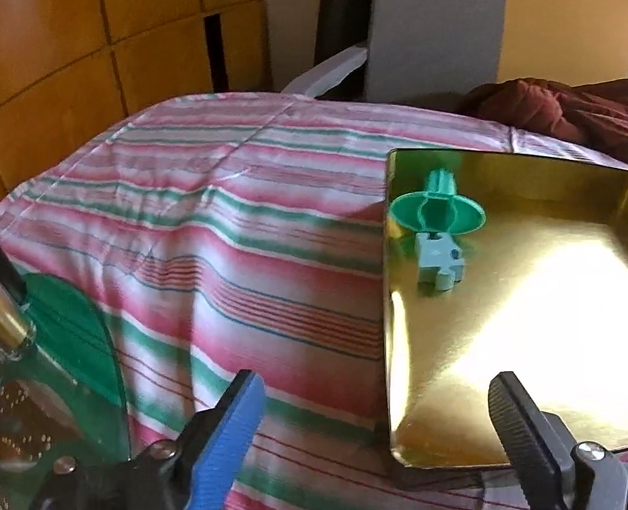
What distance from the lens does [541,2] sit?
2.207 feet

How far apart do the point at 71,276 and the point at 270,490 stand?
29.6 centimetres

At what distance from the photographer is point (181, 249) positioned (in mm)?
323

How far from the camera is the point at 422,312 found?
9.80 inches

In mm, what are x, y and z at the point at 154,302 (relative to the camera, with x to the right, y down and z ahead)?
(-135, 37, 290)

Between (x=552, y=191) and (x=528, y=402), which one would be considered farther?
(x=552, y=191)

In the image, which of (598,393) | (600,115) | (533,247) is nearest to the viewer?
(598,393)

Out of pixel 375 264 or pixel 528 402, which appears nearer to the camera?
pixel 528 402

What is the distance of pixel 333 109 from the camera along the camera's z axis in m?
0.546

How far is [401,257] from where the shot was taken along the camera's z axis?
0.956ft

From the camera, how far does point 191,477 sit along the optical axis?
6.5 cm

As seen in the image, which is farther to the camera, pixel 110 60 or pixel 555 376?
pixel 110 60

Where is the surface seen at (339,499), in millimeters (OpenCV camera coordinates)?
(9, 129, 165)

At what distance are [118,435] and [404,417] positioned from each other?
0.189m

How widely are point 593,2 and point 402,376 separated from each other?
1079 mm

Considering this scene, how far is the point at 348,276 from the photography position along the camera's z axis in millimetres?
288

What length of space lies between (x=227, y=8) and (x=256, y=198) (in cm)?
104.1

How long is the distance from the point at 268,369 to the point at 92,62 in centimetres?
85.7

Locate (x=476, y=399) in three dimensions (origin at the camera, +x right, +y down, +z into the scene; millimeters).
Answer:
(95, 87, 194)

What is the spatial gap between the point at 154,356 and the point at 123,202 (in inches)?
10.01

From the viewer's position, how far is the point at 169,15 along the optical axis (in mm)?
831

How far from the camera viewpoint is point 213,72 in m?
1.103

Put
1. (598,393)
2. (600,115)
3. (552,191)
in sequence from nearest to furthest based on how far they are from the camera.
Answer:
1. (598,393)
2. (552,191)
3. (600,115)
